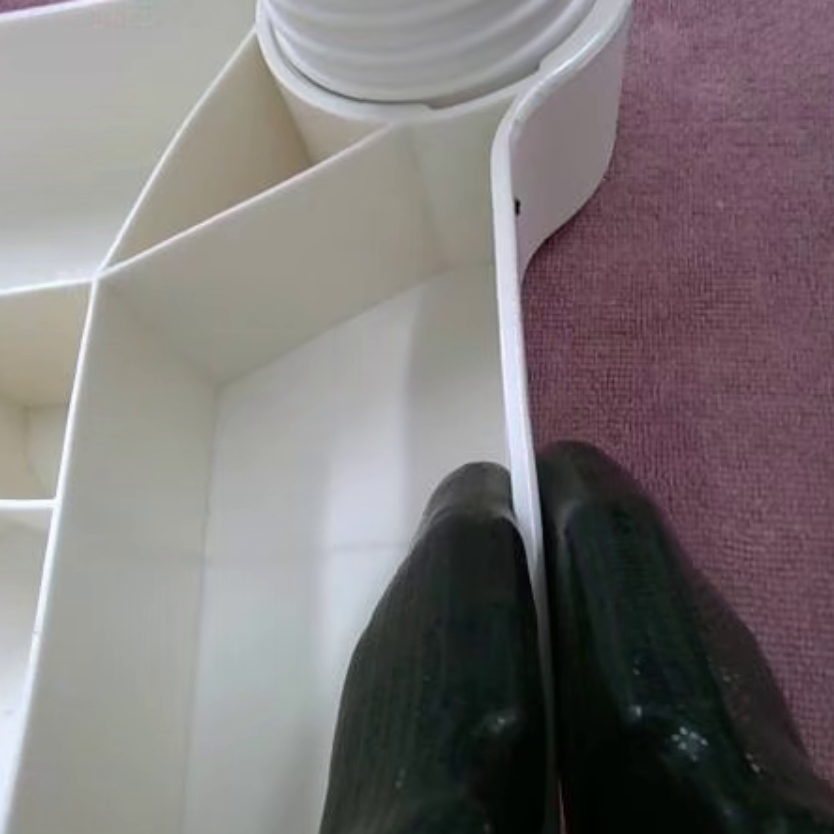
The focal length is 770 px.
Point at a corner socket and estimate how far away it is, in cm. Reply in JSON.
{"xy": [417, 44], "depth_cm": 11.6}
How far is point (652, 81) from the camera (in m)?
0.169
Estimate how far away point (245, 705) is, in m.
0.135
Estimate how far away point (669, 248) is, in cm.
15.0
